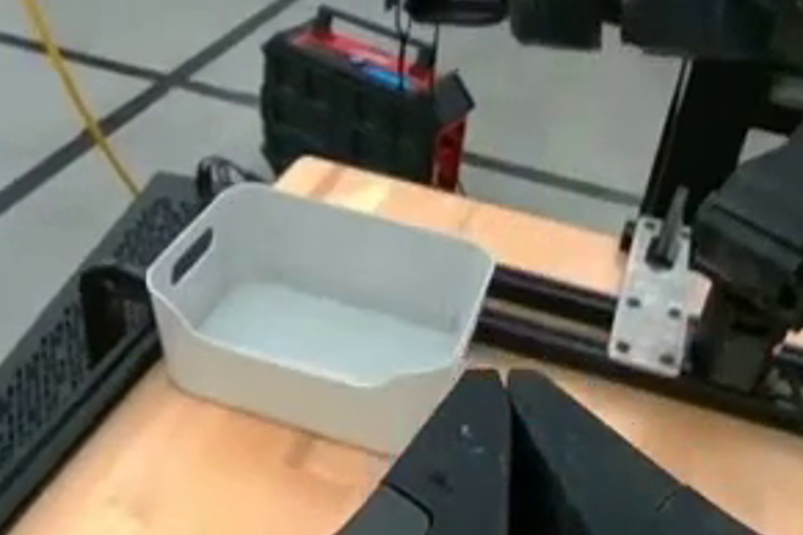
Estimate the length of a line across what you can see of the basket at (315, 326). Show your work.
Physical size ≈ 15.0 cm
Edges: (273, 418), (340, 207)
Apparent size = sqrt((340 - 273)^2 + (418 - 207)^2) = 221 px
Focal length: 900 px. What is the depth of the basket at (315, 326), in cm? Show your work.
Depth = focal length * physical size / apparent size = 900 * 15.0 / 221 = 61.1 cm
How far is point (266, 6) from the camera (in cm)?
328.0
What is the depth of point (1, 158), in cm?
233.1
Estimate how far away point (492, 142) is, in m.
2.612
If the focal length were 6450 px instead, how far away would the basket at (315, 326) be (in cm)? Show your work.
Depth = focal length * physical size / apparent size = 6450 * 15.0 / 221 = 437.8 cm
